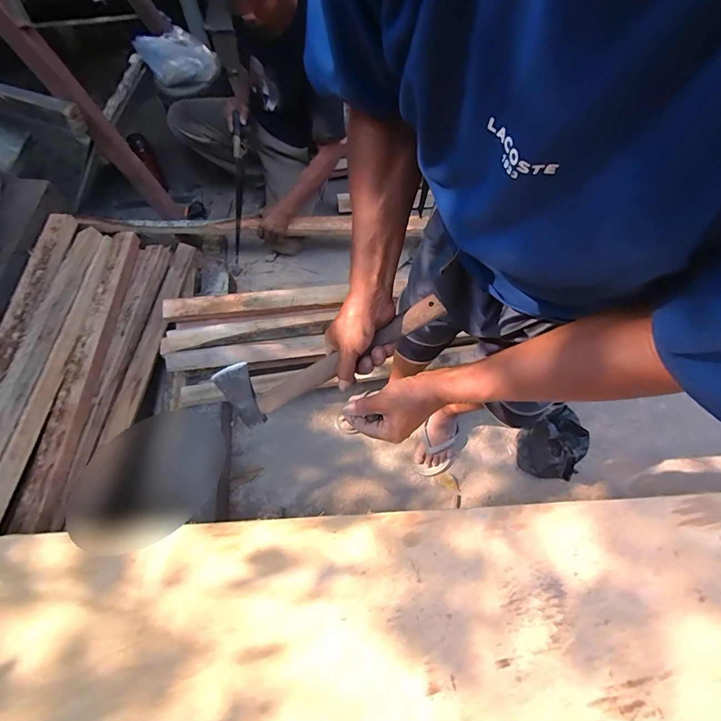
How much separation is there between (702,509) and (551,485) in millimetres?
487

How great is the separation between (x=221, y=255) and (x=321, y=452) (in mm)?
879

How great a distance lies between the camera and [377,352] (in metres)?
0.503

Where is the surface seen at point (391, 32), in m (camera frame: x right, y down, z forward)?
(0.020, -0.218, 0.248)

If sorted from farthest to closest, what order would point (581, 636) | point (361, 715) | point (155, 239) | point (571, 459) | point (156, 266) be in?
point (155, 239)
point (156, 266)
point (571, 459)
point (581, 636)
point (361, 715)

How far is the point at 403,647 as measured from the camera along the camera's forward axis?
52.9 cm

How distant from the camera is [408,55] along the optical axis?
24.4 centimetres

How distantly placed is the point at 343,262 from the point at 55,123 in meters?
0.896

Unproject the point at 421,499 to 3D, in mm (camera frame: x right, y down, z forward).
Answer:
(178, 403, 1083)

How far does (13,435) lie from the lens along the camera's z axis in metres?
0.823

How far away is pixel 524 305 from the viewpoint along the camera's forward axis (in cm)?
52.1

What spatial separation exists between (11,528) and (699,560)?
1.264 metres

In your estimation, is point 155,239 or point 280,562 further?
point 155,239

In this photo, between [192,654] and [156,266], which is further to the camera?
[156,266]

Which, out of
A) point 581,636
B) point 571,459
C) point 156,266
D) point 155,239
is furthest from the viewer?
point 155,239

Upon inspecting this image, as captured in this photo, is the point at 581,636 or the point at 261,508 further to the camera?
the point at 261,508

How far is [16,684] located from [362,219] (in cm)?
74.8

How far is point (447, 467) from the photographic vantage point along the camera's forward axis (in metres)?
1.119

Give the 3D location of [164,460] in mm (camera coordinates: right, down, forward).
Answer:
(-543, 277, 1032)

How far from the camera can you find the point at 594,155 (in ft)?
0.670

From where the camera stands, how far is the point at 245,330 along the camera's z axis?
1089 millimetres

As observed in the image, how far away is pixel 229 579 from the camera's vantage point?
0.559 metres

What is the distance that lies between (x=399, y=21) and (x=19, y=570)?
2.673 ft
